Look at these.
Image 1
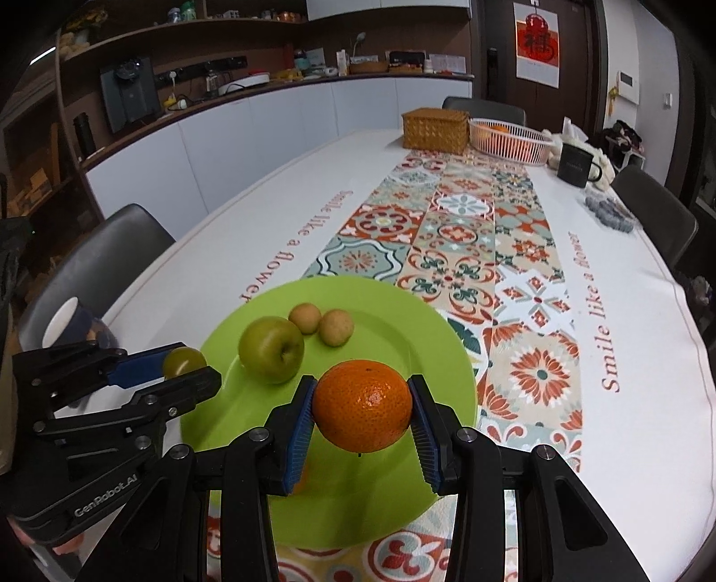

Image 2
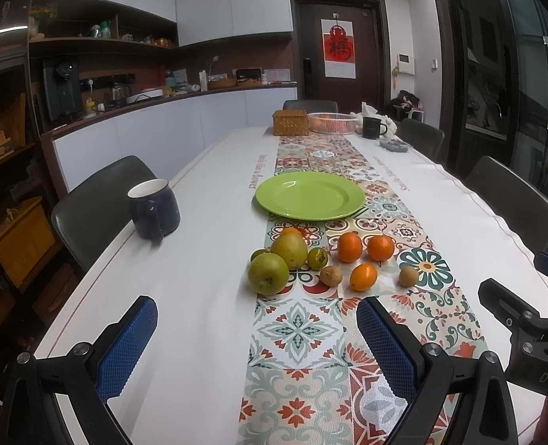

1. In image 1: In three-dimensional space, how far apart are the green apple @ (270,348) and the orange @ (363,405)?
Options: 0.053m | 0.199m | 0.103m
0.103m
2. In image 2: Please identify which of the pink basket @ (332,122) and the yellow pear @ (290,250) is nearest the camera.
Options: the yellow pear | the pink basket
the yellow pear
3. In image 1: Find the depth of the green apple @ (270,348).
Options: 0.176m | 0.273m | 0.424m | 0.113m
0.176m
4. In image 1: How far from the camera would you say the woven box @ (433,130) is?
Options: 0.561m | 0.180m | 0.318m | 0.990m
0.561m
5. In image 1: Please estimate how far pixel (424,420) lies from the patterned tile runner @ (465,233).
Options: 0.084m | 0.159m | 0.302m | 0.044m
0.302m
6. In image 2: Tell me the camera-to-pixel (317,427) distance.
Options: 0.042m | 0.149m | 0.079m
0.149m
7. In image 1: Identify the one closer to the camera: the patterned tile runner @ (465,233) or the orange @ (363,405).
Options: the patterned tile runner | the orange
the orange
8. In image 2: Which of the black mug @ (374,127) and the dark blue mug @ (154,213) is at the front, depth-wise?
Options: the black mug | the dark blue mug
the dark blue mug
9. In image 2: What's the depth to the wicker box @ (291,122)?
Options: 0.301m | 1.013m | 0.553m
1.013m
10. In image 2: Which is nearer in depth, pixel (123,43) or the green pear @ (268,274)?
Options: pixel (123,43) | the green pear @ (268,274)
the green pear @ (268,274)
